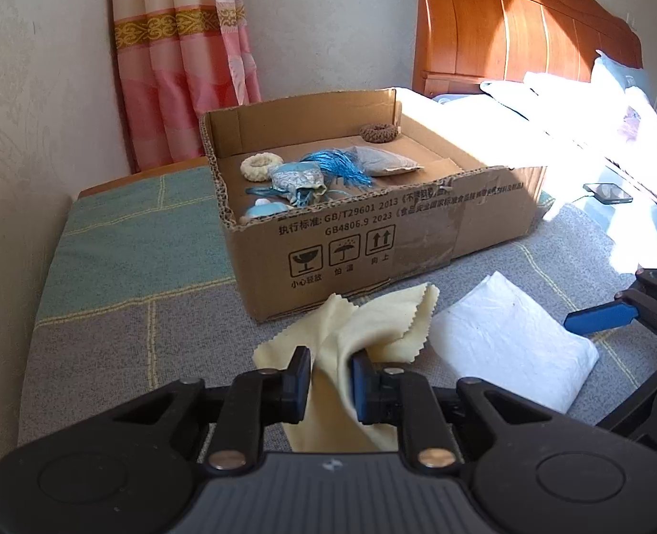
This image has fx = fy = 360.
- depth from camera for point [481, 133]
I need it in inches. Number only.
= 12.0
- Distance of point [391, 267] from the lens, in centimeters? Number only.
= 23.6
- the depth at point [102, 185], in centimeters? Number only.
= 37.6
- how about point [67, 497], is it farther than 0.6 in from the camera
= yes
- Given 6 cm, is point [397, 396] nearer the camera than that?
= no
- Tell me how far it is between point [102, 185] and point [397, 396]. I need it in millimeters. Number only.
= 441
